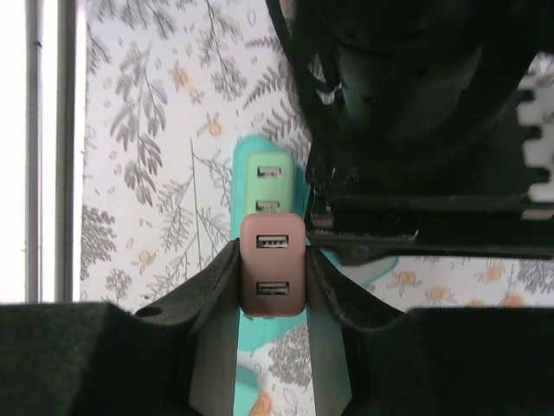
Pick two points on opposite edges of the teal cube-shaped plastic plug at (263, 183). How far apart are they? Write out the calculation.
Real size ≈ 2.6 cm
Endpoints: (246, 183), (294, 183)
Apparent size = 294 - 246 = 48 px
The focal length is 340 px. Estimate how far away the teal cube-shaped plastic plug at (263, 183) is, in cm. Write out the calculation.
Depth = focal length * real size / apparent size = 340 * 2.6 / 48 = 18.4 cm
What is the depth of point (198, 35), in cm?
23.7
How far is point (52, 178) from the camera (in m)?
0.23
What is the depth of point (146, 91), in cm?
23.6
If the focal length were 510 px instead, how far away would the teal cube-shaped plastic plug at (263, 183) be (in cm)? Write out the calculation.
Depth = focal length * real size / apparent size = 510 * 2.6 / 48 = 27.6 cm
